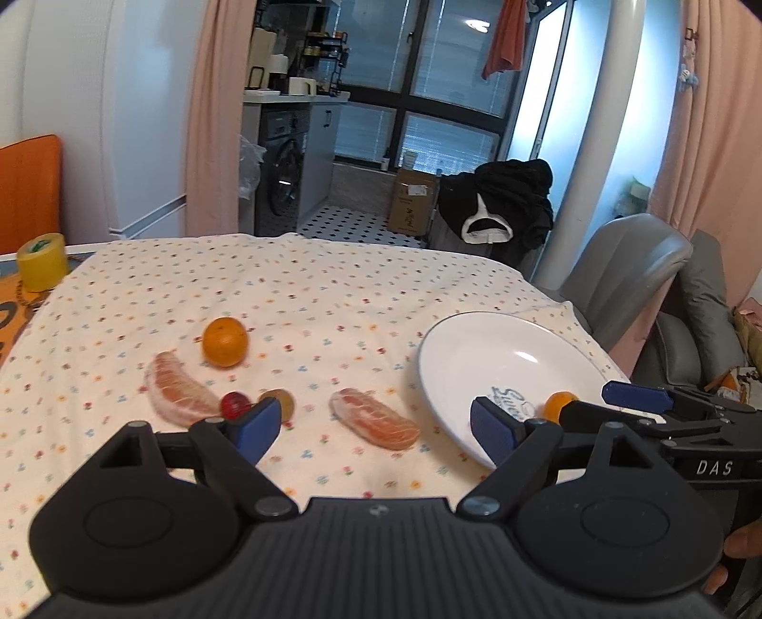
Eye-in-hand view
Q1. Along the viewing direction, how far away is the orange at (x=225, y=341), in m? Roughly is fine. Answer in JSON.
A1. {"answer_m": 0.27}

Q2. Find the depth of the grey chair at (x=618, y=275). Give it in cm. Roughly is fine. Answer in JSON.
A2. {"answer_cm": 97}

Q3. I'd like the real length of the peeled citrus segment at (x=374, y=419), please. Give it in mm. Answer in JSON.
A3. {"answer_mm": 73}

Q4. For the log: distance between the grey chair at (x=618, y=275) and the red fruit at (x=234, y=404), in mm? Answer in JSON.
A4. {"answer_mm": 1182}

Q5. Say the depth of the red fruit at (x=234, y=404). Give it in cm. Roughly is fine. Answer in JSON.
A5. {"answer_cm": 24}

